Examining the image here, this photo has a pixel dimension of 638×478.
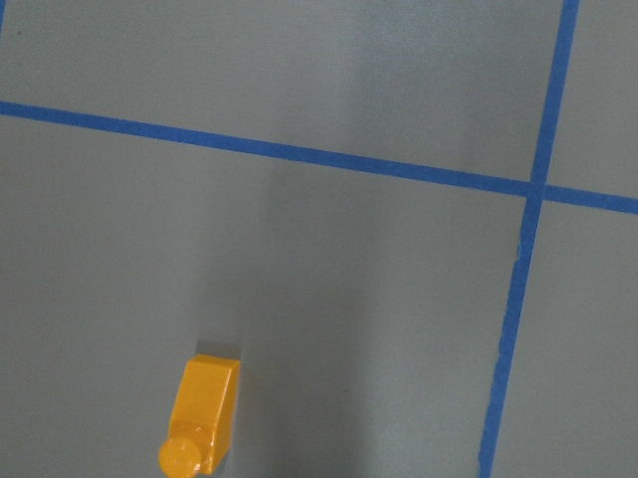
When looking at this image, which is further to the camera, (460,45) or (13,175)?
(13,175)

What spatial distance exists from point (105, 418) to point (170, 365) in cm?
6.4

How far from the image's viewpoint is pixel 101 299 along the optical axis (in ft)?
1.087

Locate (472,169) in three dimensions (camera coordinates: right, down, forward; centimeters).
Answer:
(9.9, -4.4, 30.1)

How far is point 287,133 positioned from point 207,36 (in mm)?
89

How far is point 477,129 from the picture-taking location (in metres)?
0.300

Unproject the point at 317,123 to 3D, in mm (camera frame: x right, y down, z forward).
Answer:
(-2, -77, 312)

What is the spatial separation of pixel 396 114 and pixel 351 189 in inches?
2.29

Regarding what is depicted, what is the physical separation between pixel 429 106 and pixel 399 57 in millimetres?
38

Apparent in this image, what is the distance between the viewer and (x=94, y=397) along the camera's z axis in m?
0.332

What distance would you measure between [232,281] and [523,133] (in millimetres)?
216

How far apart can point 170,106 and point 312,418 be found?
23.8 centimetres

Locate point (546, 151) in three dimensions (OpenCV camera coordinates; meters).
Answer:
(0.145, -0.055, 0.295)

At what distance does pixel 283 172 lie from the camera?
31.5 cm

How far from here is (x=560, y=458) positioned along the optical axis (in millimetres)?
296

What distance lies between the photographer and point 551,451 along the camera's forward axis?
0.297m

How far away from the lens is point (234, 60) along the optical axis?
1.044ft

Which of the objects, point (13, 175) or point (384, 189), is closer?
point (384, 189)

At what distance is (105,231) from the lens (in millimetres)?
330

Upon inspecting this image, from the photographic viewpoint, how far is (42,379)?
13.26 inches
